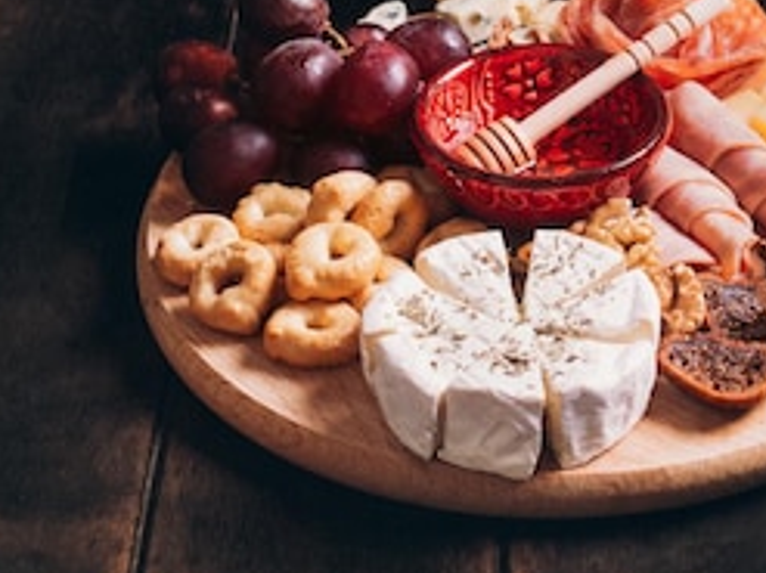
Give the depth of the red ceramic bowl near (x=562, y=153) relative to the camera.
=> Approx. 1.37 metres
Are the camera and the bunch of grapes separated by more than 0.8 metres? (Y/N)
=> Y
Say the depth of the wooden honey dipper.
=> Approx. 1.37 metres
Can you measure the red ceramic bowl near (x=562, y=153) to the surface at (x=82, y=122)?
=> Approx. 0.17 metres
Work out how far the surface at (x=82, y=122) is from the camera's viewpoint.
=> Approx. 1.41 metres
